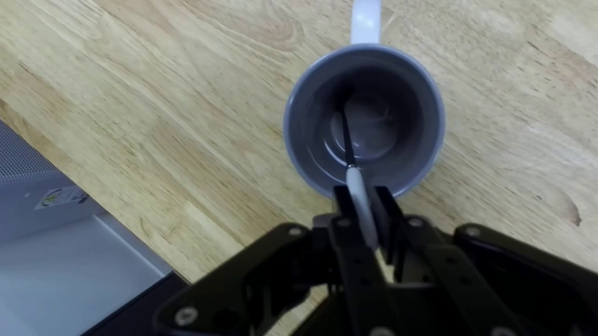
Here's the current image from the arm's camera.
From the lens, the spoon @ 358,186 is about 173 mm away.
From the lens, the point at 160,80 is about 338 mm away.
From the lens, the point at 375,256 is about 100 mm away.
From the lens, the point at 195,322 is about 81 mm away.
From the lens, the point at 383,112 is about 265 mm away.
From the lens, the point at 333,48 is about 302 mm away.
